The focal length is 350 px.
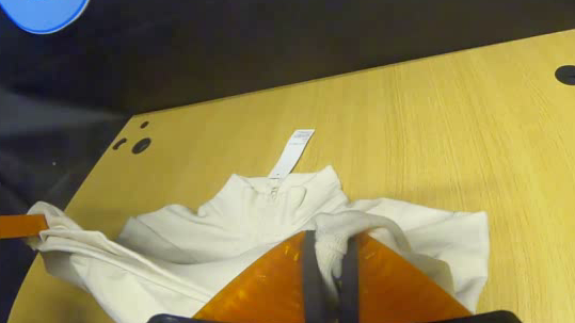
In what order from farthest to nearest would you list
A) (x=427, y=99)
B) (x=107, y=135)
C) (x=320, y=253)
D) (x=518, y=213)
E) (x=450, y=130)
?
(x=107, y=135), (x=427, y=99), (x=450, y=130), (x=518, y=213), (x=320, y=253)

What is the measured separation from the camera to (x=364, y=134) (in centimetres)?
50.1

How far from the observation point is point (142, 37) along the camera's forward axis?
1.748ft

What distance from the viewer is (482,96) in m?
0.45

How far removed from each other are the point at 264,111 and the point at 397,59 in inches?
10.78

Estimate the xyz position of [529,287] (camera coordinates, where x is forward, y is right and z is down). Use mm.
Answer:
(250, 218, 155)

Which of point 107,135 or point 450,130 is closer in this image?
point 450,130

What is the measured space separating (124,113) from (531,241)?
85.3 cm

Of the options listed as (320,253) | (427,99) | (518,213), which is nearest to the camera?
(320,253)

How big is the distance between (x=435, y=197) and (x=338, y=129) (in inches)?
8.31

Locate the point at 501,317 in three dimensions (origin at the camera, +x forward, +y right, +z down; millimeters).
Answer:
(71, 54, 52)

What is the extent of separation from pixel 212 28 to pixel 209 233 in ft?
1.20

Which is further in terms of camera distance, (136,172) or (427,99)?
(136,172)

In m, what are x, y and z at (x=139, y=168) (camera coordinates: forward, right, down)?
(0.671, -0.307, 0.031)

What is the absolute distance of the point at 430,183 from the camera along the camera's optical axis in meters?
0.39

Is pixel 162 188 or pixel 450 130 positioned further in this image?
pixel 162 188

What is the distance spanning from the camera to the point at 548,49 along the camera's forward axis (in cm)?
44.3

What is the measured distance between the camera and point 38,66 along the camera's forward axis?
0.58m

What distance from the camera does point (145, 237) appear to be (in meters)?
0.50

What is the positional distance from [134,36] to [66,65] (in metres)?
0.21

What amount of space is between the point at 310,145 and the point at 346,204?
0.520 ft

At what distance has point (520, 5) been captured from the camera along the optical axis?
0.42m

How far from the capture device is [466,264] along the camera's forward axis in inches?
11.31
